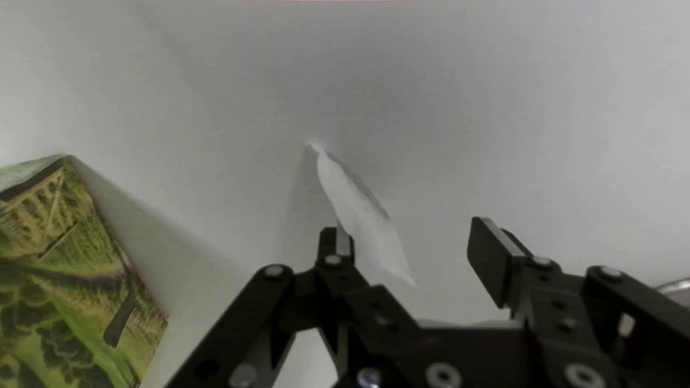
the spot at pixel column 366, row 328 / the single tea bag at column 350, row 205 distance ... 0.15 meters.
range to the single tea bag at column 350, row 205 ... 0.23 meters.
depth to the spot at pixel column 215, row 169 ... 0.23 meters.
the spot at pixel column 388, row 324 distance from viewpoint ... 0.09 meters.
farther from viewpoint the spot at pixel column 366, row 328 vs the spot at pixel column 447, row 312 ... The spot at pixel column 447, row 312.
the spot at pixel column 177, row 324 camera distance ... 0.28 meters.
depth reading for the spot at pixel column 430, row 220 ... 0.25 meters.
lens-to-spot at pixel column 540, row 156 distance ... 0.24 meters.
